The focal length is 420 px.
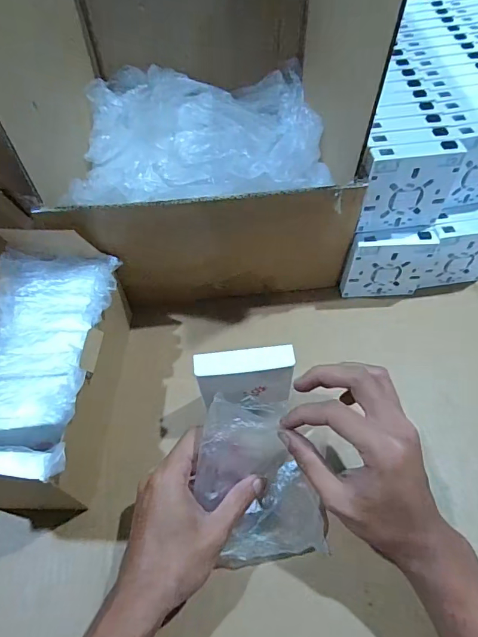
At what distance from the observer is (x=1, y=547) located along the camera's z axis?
0.349 metres

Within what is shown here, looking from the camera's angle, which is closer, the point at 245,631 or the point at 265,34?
the point at 245,631

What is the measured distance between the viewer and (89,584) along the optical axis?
0.342 metres

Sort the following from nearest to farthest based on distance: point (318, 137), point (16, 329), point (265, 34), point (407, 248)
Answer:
point (16, 329) → point (407, 248) → point (318, 137) → point (265, 34)

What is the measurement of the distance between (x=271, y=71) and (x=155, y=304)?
366 mm

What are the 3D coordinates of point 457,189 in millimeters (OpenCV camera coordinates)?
(232, -138, 444)

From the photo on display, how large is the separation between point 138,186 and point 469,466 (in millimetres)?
432

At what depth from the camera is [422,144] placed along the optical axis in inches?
15.06

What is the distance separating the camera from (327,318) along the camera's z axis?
1.585ft

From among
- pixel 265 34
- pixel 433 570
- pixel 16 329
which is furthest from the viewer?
pixel 265 34

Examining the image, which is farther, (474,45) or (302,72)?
(302,72)

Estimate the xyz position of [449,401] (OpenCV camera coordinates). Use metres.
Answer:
(0.213, 0.084, 0.423)

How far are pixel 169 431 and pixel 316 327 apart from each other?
20.0cm

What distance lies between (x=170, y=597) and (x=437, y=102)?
0.494 meters

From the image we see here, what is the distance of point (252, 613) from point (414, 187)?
0.400 metres

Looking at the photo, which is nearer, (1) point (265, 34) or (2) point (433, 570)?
(2) point (433, 570)

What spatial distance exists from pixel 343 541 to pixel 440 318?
0.874 feet

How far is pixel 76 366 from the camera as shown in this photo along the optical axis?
34.0 cm

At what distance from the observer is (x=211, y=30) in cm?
52.4

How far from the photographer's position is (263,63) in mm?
561

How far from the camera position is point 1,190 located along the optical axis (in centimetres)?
39.2

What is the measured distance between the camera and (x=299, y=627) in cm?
32.2

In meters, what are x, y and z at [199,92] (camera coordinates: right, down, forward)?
(-0.049, -0.279, 0.515)
